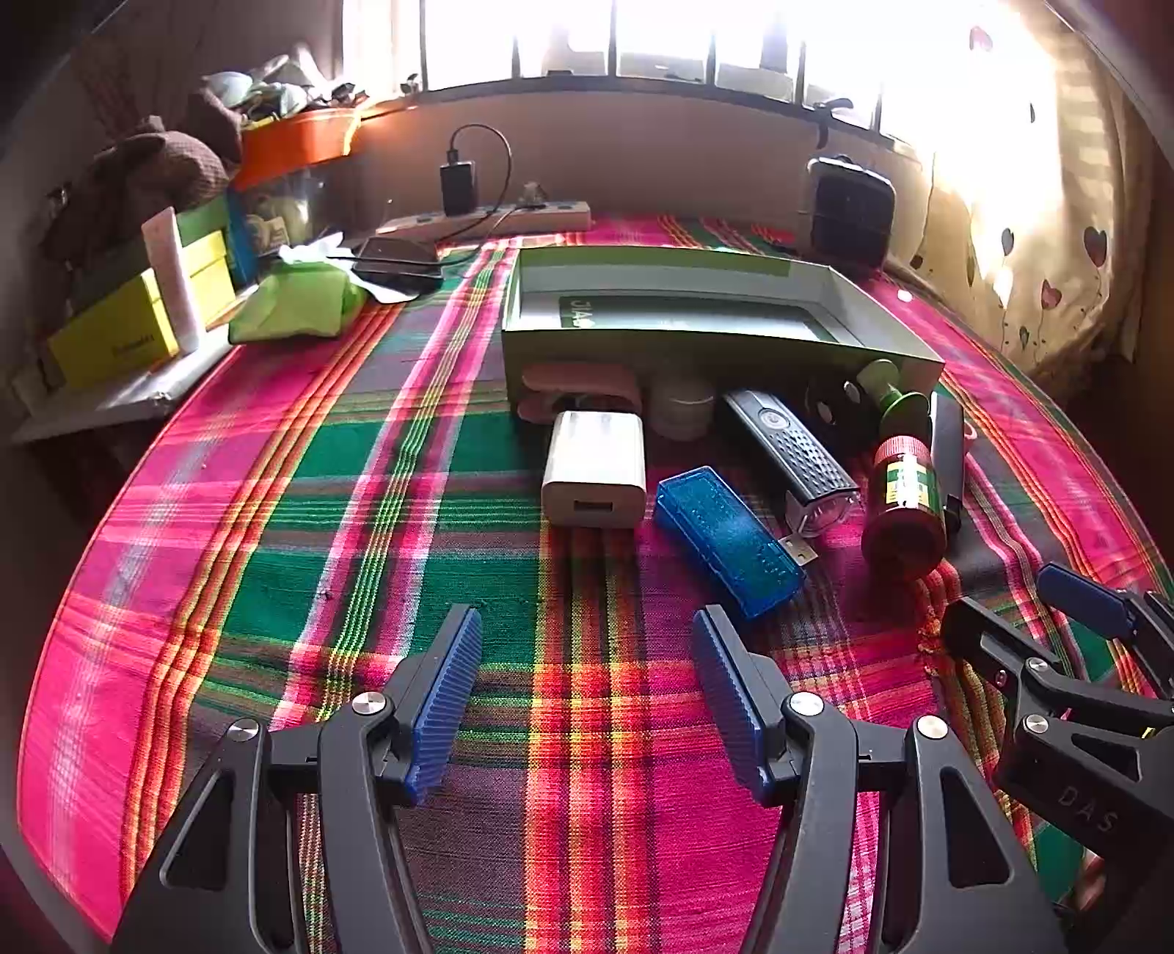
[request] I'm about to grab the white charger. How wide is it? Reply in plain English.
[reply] A gripper closing on the white charger needs an opening of about 3.2 cm.
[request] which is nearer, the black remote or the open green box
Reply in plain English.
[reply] In the depth comparison of the black remote and the open green box, the closer one is the black remote.
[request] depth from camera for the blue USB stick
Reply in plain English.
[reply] The camera sees the blue USB stick at a depth of 13.1 cm.
